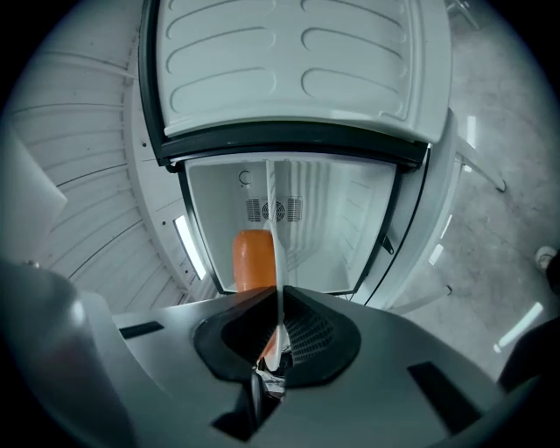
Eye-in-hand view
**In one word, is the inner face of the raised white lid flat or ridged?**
Ridged

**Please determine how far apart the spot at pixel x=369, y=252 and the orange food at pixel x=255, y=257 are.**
0.322 metres

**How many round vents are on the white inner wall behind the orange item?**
One round vent

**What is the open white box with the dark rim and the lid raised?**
It is a cooler or small chest-style fridge.

